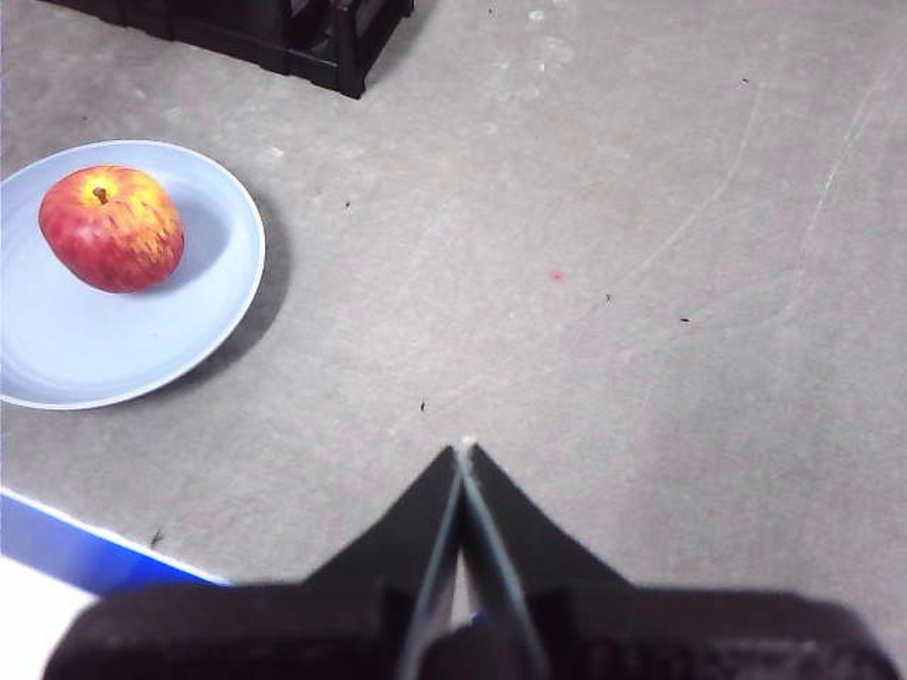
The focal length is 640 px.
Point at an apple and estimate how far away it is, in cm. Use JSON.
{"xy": [111, 225], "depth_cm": 35.9}
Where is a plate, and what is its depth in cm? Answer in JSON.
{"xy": [87, 347], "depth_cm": 38.9}
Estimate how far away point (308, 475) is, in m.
0.368
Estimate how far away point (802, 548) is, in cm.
36.4
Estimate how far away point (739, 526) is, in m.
0.368
